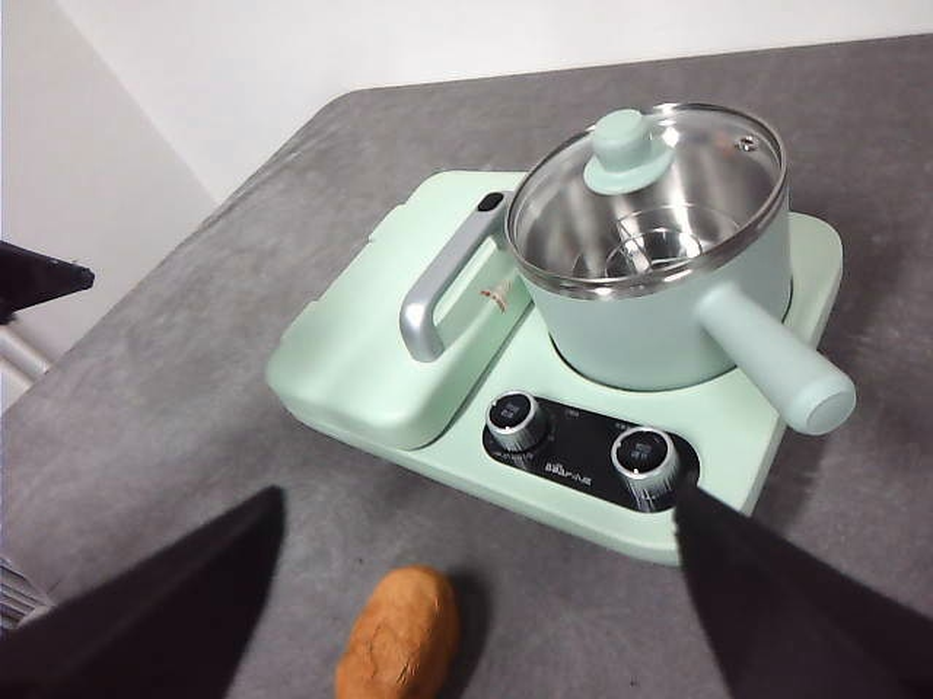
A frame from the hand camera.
To grab the smooth orange-brown oblong potato, do I steer left or right? Answer: left
how far is the hand from the mint green griddle at the finger tips
Give it in centimeters. Round it. Answer: 35
How far does the smooth orange-brown oblong potato lie from the point of view of this shot? Give it in centimeters. Round it. Answer: 35
